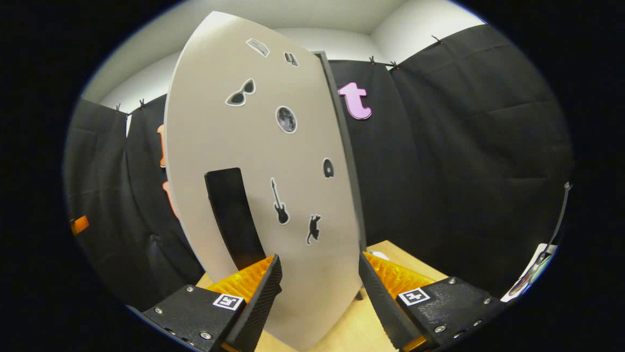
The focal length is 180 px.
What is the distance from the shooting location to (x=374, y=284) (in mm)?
101

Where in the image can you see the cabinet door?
[270, 196]

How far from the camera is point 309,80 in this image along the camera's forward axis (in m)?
0.360

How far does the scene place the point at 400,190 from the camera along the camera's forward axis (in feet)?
3.625

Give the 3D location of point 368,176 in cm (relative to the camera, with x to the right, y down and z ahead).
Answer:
(36.2, 0.0, 107.9)

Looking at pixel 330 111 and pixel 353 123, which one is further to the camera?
pixel 353 123

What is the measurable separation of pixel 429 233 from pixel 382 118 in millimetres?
1083

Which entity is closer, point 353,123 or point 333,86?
point 333,86

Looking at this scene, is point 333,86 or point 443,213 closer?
point 333,86

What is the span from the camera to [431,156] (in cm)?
99.5

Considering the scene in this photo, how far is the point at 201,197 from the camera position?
0.143m

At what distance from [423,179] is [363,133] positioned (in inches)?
24.03

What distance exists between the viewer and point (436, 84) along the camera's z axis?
0.753m

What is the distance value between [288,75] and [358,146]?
2.779 feet

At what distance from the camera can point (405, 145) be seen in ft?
3.609

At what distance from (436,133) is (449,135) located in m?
0.115

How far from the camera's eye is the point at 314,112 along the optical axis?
1.177ft

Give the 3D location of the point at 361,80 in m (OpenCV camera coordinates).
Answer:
(0.356, -0.802, 1.055)

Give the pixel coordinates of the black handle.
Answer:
(232, 217)
